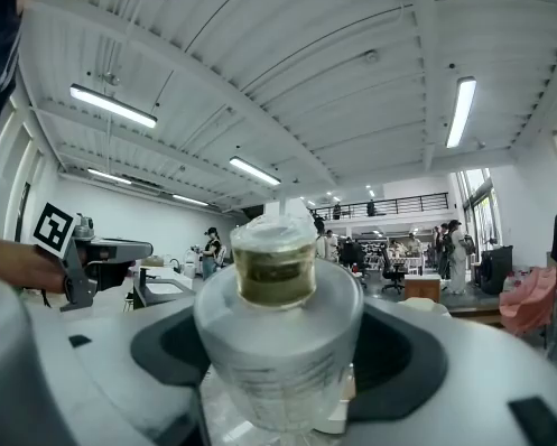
ok so the point at <420, 104> and the point at <278, 152>, which one is further away from the camera in this shot
The point at <278, 152>
Give the 3D distance separating the point at <398, 204> and the point at <232, 85>. Report lengths in meters. Roughly is fine.
5.7 metres
Is the point at <194, 188> less than 7 metres away from where the picture was taken? Reply YES or NO.
YES
Give me the range from the camera to the point at <377, 167>. Report lengths in meters. Roughly is fine.
3.1 metres
Looking at this photo, what's the depth of the point at <232, 85> in meters? Roughly is fine.
1.5 metres
Which is at a greater distance from the camera, the point at <349, 156> or the point at <398, 204>?
The point at <398, 204>
